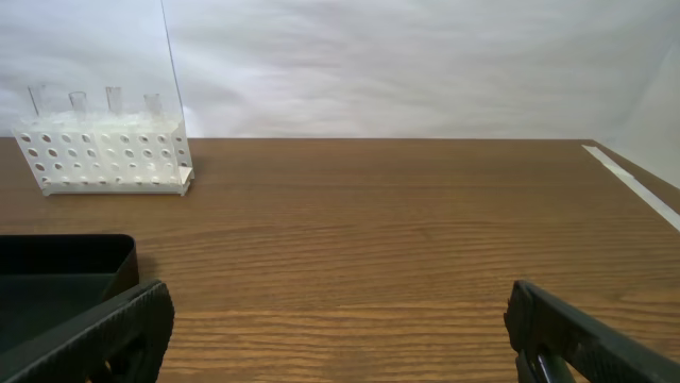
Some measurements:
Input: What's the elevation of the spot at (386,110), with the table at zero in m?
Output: 0.053
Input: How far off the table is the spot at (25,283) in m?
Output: 0.000
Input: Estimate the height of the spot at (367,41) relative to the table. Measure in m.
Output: 0.166
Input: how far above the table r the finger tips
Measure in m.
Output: 0.173
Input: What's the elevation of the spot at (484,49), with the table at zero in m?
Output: 0.160
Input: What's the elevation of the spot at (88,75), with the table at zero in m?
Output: 0.104
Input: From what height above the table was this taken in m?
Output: 0.249
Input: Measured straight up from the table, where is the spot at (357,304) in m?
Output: 0.000
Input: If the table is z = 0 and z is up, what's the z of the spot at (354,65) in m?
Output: 0.129
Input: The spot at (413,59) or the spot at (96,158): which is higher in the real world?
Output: spot at (413,59)
